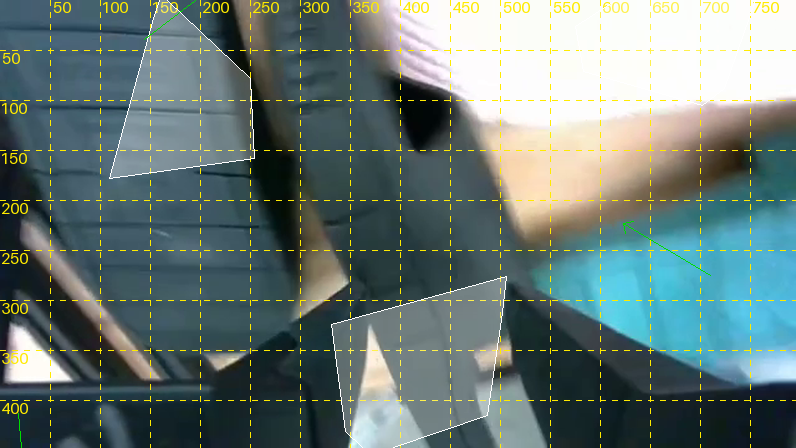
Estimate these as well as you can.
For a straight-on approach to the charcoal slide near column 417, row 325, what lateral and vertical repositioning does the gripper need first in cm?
left by 0.5 cm and down by 2.5 cm
